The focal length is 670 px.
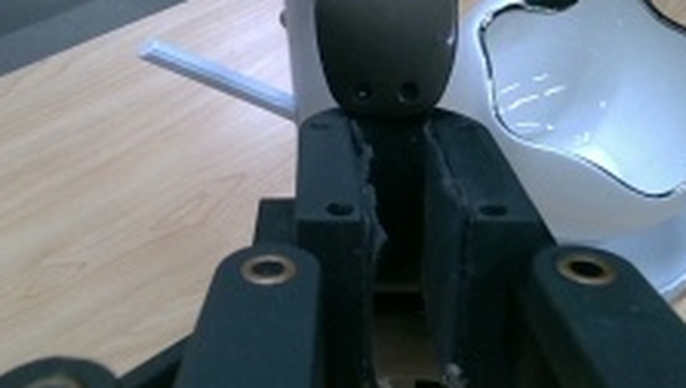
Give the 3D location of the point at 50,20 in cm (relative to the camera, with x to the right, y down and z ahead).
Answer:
(-72.1, -42.8, 158.7)

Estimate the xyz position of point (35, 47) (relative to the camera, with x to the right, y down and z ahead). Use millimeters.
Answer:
(-719, -341, 1509)

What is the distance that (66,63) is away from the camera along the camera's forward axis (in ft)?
1.51

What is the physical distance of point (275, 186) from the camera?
380 millimetres

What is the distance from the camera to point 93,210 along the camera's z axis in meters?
0.37

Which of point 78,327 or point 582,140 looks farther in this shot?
point 582,140

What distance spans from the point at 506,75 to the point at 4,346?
28.1 cm

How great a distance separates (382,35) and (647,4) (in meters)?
0.28

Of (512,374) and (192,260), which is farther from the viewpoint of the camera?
(192,260)

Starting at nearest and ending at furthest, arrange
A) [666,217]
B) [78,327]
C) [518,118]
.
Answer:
[666,217]
[78,327]
[518,118]

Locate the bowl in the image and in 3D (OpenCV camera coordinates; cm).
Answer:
(607, 87), at (14.4, -5.8, 36.4)

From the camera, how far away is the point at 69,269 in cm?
34.0

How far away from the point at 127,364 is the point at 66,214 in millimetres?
105

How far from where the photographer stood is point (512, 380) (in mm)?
85

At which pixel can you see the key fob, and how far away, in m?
(386, 41), 0.107 m

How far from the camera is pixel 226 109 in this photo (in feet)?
1.40

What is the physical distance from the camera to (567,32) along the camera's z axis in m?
0.35

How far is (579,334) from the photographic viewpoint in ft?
0.21

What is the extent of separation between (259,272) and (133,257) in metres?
0.29
